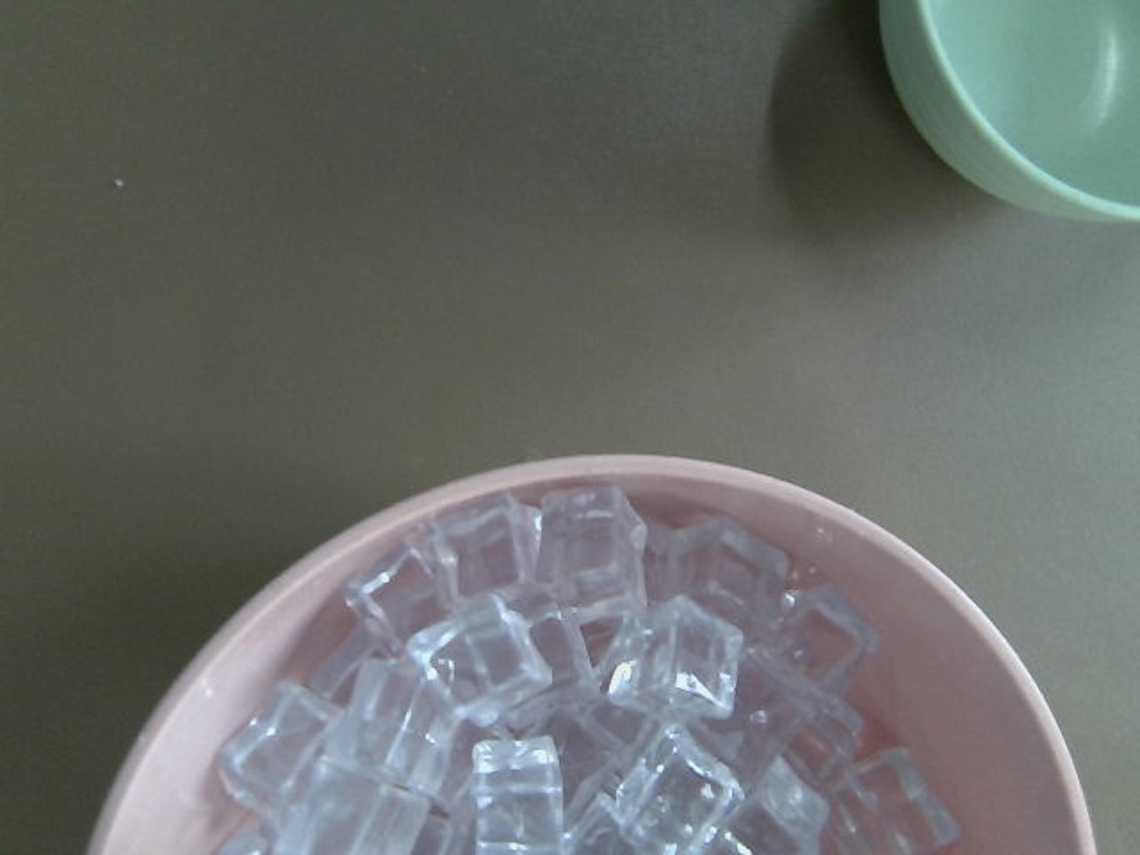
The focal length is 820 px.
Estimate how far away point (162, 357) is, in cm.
23.8
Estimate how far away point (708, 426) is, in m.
0.257
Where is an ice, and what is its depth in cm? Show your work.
Location: (262, 761)
Edge pixels: (244, 726), (305, 766)
Span in pixels = sqrt((305 - 244)^2 + (766 - 726)^2) = 73 px
Physical span: about 1.7 cm
Distance = focal length * physical span / span in pixels = 820 * 1.7 / 73 = 19.1 cm
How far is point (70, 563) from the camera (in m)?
0.237
